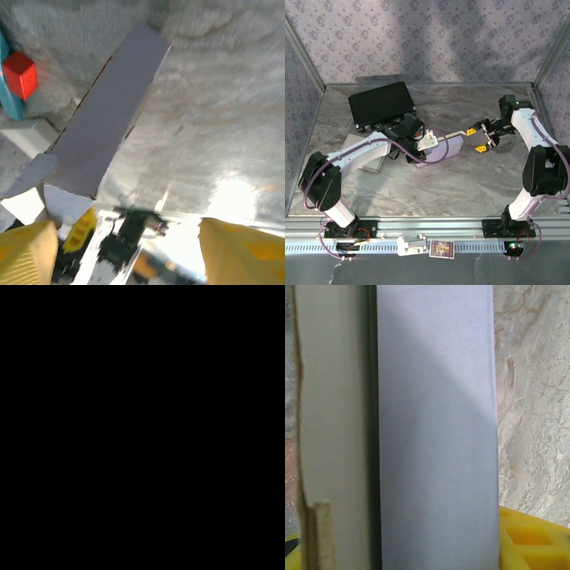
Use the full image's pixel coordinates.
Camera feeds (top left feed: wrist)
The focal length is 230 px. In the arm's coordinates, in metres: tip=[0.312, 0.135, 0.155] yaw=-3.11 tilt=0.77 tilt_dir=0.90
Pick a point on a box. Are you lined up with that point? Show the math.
Box: pixel (106, 113)
Where the gripper would land, going straight down: (234, 43)
Error right in the picture ≈ -0.046 m
Error up in the picture ≈ -0.010 m
Picture right, in the arm's axes = (cos(yaw), sin(yaw)) = (cos(-3.11), sin(-3.11)) = (-1.000, -0.032)
Picture up, in the arm's axes = (-sin(yaw), cos(yaw)) = (0.032, -1.000)
Move = error right · picture right + error up · picture up = -0.046 · (-1.000, -0.032) + (-0.010) · (0.032, -1.000) = (0.046, 0.011) m
Goal = tip + move = (0.312, 0.135) + (0.046, 0.011) = (0.358, 0.146) m
Length of the move = √(0.046² + 0.011²) = 0.047 m
Lined up (within 0.02 m)? 0.047 ≥ 0.02, so no
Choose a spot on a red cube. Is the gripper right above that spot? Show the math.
Red cube: pixel (18, 74)
Where the gripper would land, going straight down: (234, 43)
Error right in the picture ≈ -0.228 m
Error up in the picture ≈ -0.101 m
Picture right, in the arm's axes = (cos(yaw), sin(yaw)) = (cos(-3.11), sin(-3.11)) = (-1.000, -0.032)
Picture up, in the arm's axes = (-sin(yaw), cos(yaw)) = (0.032, -1.000)
Move = error right · picture right + error up · picture up = -0.228 · (-1.000, -0.032) + (-0.101) · (0.032, -1.000) = (0.225, 0.108) m
Goal = tip + move = (0.312, 0.135) + (0.225, 0.108) = (0.537, 0.243) m
Length of the move = √(0.225² + 0.108²) = 0.250 m
Lined up (within 0.02 m)? 0.250 ≥ 0.02, so no
